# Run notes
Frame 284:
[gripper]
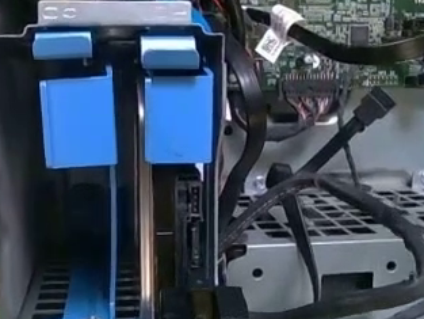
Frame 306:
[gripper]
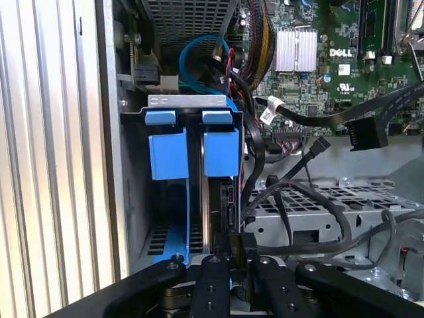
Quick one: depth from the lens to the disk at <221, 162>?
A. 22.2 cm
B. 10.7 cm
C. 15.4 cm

C

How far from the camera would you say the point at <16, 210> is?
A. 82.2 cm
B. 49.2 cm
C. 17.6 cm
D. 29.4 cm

D

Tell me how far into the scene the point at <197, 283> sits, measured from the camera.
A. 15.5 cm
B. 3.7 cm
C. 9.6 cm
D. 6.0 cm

C

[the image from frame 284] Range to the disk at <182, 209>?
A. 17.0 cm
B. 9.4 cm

A

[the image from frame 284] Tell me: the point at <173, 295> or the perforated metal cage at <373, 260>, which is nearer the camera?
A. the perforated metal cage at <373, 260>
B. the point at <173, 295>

B

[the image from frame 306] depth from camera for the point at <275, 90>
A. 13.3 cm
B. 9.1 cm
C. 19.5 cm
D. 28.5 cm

D

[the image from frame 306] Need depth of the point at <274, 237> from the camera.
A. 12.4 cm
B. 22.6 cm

B

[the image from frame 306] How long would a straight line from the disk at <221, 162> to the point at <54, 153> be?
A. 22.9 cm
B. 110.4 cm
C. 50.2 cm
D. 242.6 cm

A

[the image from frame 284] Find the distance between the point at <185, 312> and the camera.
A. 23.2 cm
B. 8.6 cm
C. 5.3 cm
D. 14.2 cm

D

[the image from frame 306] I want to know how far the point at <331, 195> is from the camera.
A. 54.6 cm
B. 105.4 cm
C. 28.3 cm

C

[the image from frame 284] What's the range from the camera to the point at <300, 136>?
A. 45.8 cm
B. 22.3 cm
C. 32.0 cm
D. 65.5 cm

C

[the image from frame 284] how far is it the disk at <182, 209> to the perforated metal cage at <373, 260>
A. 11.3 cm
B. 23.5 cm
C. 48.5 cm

A

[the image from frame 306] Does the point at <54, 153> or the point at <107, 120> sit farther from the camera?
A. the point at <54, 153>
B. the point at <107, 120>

A

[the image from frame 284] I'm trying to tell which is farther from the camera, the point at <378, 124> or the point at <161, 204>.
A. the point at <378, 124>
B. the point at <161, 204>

A

